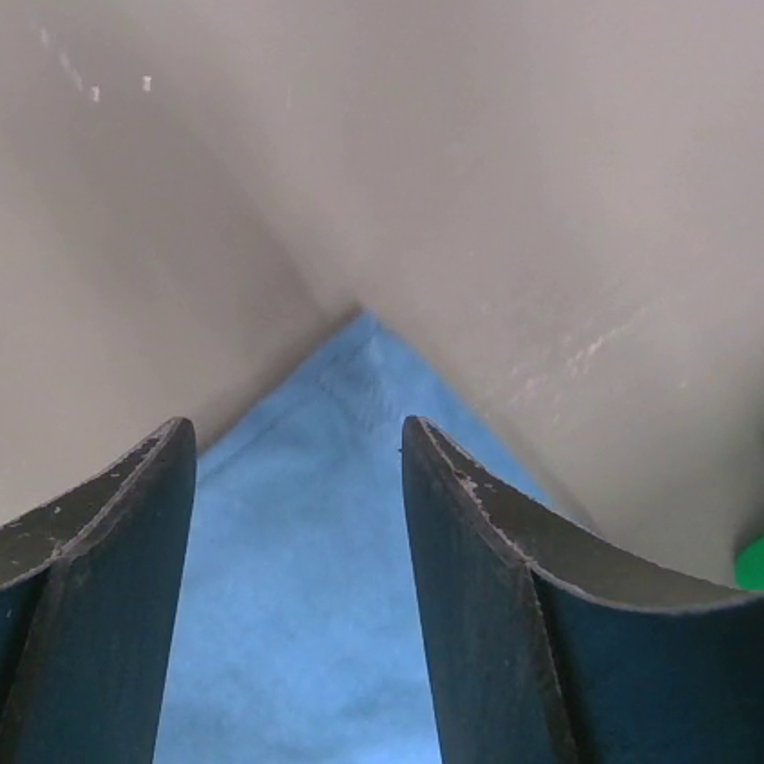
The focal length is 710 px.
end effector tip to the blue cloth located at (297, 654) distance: 2.9 inches
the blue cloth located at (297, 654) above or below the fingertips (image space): below
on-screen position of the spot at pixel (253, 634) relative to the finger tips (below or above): below
